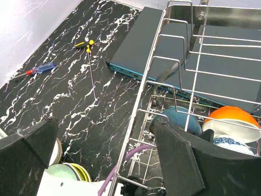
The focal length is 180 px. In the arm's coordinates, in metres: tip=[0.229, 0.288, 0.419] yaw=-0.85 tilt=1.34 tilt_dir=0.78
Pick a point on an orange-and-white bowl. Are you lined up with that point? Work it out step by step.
Orange-and-white bowl: pixel (232, 118)
Where the gripper would land, going straight down: (141, 166)
Offset right in the image ≈ 0.210 m
Offset up in the image ≈ 0.076 m
Image right, in the arm's axes = (cos(yaw), sin(yaw)) = (cos(-0.85), sin(-0.85)) = (0.660, -0.751)
Image up, in the arm's axes = (-sin(yaw), cos(yaw)) = (0.751, 0.660)
Move = offset right · image right + offset up · image up = 0.210 · (0.660, -0.751) + 0.076 · (0.751, 0.660) = (0.196, -0.108) m
New position = tip + move = (0.229, 0.288) + (0.196, -0.108) = (0.425, 0.180) m
Distance to move = √(0.196² + (-0.108)²) = 0.224 m
Lined up (within 0.02 m)? 0.224 ≥ 0.02, so no
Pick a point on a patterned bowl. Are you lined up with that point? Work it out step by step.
Patterned bowl: pixel (232, 143)
Where the gripper would land, going straight down: (141, 166)
Offset right in the image ≈ 0.198 m
Offset up in the image ≈ 0.026 m
Image right, in the arm's axes = (cos(yaw), sin(yaw)) = (cos(-0.85), sin(-0.85)) = (0.660, -0.751)
Image up, in the arm's axes = (-sin(yaw), cos(yaw)) = (0.751, 0.660)
Move = offset right · image right + offset up · image up = 0.198 · (0.660, -0.751) + 0.026 · (0.751, 0.660) = (0.150, -0.132) m
New position = tip + move = (0.229, 0.288) + (0.150, -0.132) = (0.379, 0.156) m
Distance to move = √(0.150² + (-0.132)²) = 0.200 m
Lined up (within 0.02 m)? 0.200 ≥ 0.02, so no
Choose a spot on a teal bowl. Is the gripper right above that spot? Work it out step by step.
Teal bowl: pixel (177, 118)
Where the gripper would land, going straight down: (141, 166)
Offset right in the image ≈ 0.098 m
Offset up in the image ≈ 0.084 m
Image right, in the arm's axes = (cos(yaw), sin(yaw)) = (cos(-0.85), sin(-0.85)) = (0.660, -0.751)
Image up, in the arm's axes = (-sin(yaw), cos(yaw)) = (0.751, 0.660)
Move = offset right · image right + offset up · image up = 0.098 · (0.660, -0.751) + 0.084 · (0.751, 0.660) = (0.128, -0.018) m
New position = tip + move = (0.229, 0.288) + (0.128, -0.018) = (0.357, 0.270) m
Distance to move = √(0.128² + (-0.018)²) = 0.129 m
Lined up (within 0.02 m)? 0.129 ≥ 0.02, so no
